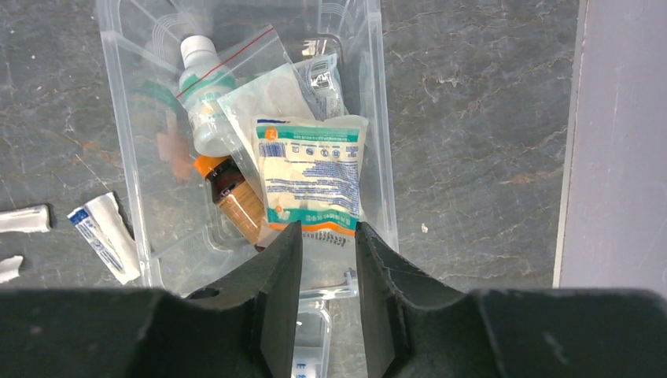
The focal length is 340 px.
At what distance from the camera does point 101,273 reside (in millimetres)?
330

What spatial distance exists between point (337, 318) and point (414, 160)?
182 mm

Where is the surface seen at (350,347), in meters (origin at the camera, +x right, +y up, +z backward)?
(0.020, -0.166, -0.358)

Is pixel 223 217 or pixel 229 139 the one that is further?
pixel 223 217

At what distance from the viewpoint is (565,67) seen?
344 millimetres

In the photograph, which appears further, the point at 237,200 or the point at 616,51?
the point at 616,51

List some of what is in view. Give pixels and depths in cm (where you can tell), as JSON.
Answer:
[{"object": "brown bottle", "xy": [234, 197], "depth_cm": 28.7}, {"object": "clear box", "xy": [379, 118]}, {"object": "zip bag", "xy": [200, 87], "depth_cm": 26.5}]

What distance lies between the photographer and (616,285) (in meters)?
0.336

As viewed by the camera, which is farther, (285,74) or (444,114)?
(444,114)

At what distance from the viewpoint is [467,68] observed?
336 mm

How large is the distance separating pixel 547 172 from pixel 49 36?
1.635 ft

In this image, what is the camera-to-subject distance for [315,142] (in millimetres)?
242

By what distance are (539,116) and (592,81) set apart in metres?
0.067

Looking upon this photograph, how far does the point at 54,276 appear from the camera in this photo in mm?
327

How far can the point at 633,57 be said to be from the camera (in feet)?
1.056

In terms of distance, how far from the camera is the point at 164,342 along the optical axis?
0.033m

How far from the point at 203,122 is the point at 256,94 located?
4.6 cm

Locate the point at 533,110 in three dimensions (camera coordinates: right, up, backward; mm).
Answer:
(207, 81, -346)
